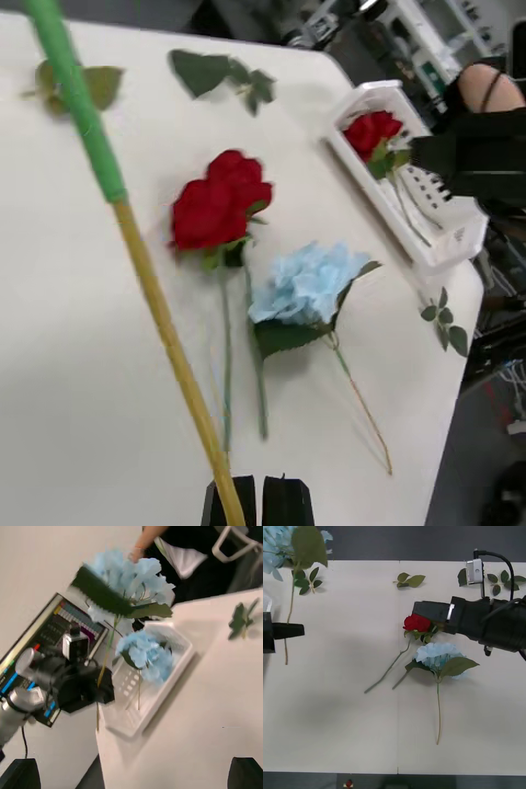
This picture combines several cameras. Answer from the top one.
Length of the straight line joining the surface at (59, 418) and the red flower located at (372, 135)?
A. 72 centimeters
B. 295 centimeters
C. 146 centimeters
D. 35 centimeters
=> A. 72 centimeters
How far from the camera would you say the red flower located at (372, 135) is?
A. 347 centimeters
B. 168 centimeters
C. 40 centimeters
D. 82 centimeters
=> D. 82 centimeters
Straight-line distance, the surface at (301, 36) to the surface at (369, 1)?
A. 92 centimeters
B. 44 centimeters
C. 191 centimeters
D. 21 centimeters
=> B. 44 centimeters
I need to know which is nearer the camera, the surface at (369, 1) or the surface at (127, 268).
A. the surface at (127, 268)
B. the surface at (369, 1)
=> A. the surface at (127, 268)
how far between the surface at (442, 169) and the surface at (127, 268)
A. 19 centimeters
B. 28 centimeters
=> B. 28 centimeters
